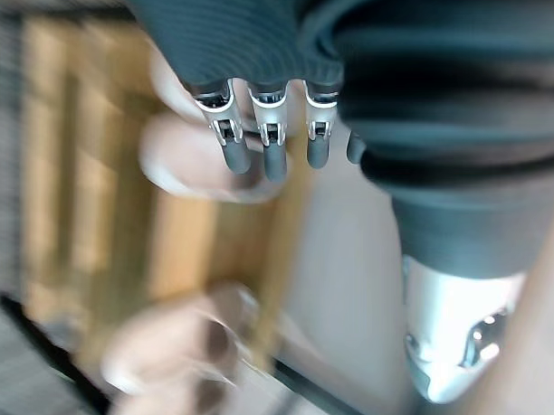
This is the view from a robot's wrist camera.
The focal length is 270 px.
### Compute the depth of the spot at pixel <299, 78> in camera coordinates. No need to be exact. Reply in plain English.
It's 8 cm away.

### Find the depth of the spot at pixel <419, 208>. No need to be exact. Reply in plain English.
6 cm, roughly.

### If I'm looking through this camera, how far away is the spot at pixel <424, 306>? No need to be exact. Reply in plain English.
That's 8 cm.

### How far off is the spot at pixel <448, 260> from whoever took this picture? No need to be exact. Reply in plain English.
Roughly 6 cm from the viewpoint.

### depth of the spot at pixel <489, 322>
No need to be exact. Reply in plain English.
Roughly 7 cm from the viewpoint.

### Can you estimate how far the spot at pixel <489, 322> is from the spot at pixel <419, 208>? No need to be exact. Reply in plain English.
Close to 4 cm.

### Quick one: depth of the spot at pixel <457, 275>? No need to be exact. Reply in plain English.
Somewhere near 6 cm.

